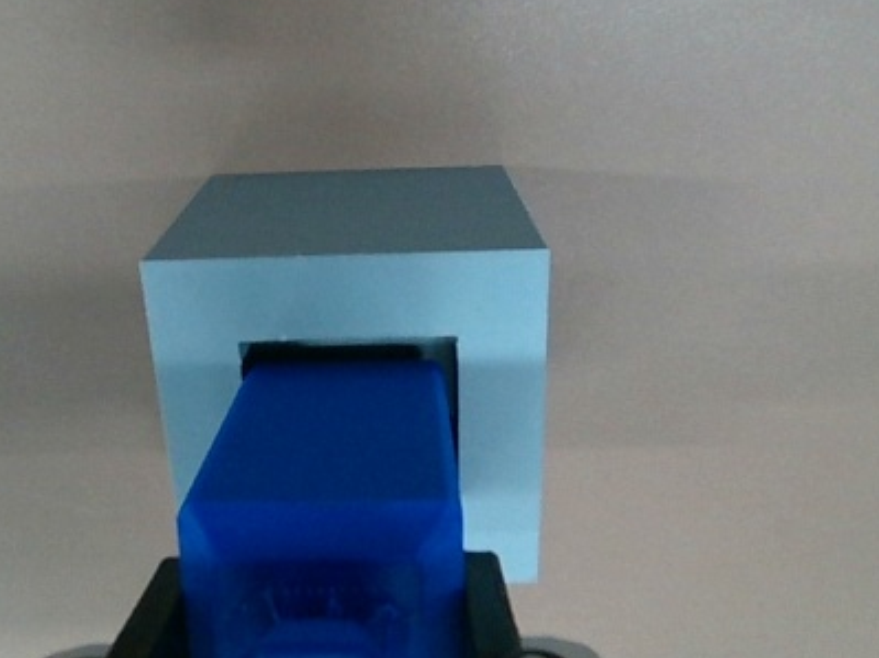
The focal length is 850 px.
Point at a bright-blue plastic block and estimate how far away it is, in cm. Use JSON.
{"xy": [322, 507], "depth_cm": 13.6}
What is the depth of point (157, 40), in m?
0.249
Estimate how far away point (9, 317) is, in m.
0.278
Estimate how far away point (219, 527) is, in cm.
13.4
